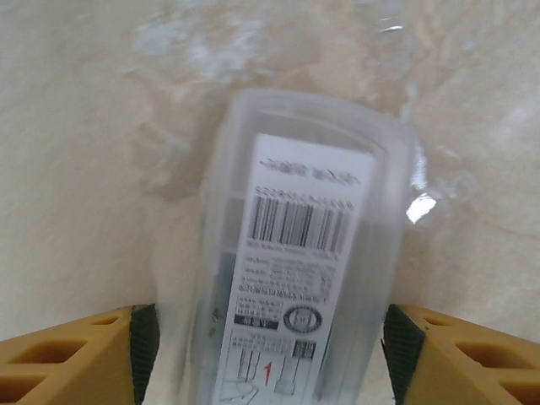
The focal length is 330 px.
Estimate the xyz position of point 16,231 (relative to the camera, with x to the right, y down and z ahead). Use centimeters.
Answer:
(-6.8, 0.8, 8.6)

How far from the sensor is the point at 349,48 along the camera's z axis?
0.08 m

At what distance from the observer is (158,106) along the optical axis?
3.13 inches

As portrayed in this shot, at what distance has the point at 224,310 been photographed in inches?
3.22

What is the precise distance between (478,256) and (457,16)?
0.06 m

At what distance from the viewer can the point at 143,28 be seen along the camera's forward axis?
0.07 meters

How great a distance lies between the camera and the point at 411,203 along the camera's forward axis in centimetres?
8.6

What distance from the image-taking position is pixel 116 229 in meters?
0.09

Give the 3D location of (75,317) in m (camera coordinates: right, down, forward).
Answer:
(-0.056, 0.033, 0.093)

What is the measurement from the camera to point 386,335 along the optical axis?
94 millimetres

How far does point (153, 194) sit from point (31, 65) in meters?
0.04

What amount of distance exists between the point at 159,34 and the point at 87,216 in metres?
0.05

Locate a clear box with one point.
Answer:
[307,236]

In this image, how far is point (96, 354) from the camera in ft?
0.21

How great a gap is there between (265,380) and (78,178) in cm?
7.1
